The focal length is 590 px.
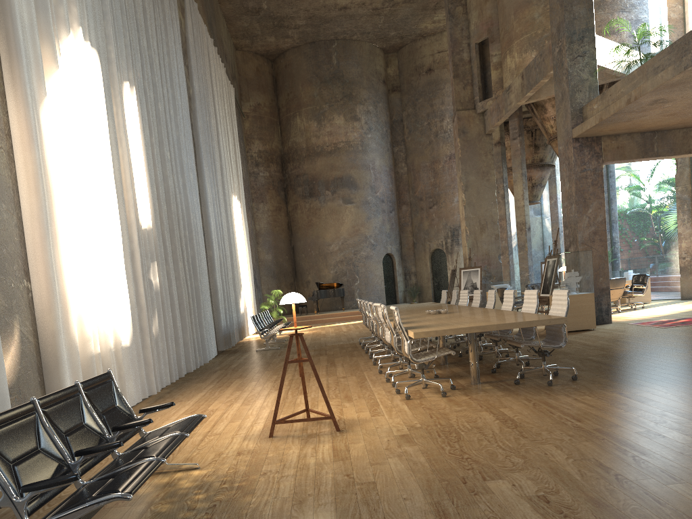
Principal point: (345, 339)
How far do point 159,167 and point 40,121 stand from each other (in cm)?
429

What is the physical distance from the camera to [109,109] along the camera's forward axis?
296 inches

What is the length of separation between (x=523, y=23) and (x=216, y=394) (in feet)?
43.9

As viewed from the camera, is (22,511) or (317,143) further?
(317,143)

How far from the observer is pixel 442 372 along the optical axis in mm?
8131

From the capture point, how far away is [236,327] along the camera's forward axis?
16.1m

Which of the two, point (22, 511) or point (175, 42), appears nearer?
point (22, 511)

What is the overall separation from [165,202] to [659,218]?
32515 millimetres

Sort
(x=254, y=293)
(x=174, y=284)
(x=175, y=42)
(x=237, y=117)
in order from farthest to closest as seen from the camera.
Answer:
(x=237, y=117)
(x=254, y=293)
(x=175, y=42)
(x=174, y=284)

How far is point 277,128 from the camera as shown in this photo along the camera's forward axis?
86.8ft

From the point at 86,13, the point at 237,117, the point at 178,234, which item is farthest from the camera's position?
the point at 237,117

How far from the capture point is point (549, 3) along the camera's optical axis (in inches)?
492

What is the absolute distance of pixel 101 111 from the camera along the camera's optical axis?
720 centimetres

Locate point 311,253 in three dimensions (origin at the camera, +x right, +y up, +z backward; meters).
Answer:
(-1.49, 3.78, -25.92)

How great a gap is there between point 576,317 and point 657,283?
25.4 m

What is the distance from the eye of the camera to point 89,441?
3.71 meters

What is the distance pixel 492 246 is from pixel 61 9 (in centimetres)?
1505

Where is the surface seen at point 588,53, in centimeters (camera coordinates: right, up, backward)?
(490, 576, -1197)

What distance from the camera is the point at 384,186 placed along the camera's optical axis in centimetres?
2598

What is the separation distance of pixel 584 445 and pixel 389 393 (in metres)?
2.97

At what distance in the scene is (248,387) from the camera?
27.9ft

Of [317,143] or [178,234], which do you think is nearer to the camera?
[178,234]

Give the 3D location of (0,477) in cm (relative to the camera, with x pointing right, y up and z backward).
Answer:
(-160, -64, -275)
